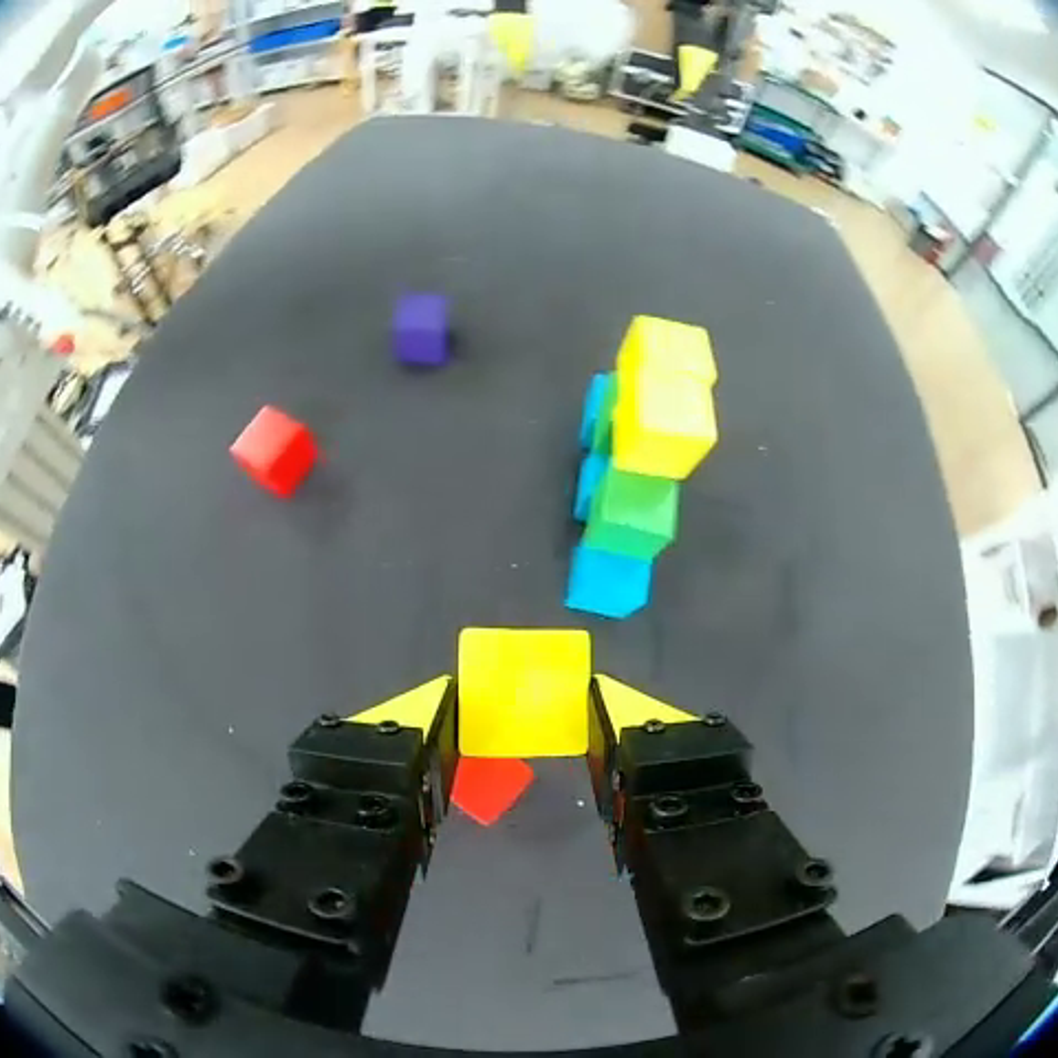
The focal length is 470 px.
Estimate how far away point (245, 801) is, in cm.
15.4
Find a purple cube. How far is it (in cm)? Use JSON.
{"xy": [419, 325], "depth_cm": 23.8}
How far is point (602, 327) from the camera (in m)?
0.297
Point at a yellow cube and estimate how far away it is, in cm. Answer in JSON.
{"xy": [521, 677], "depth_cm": 10.4}
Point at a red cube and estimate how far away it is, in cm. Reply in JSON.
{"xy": [276, 450], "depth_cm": 19.6}
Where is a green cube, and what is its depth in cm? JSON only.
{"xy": [635, 505], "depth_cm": 17.6}
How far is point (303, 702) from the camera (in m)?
0.180
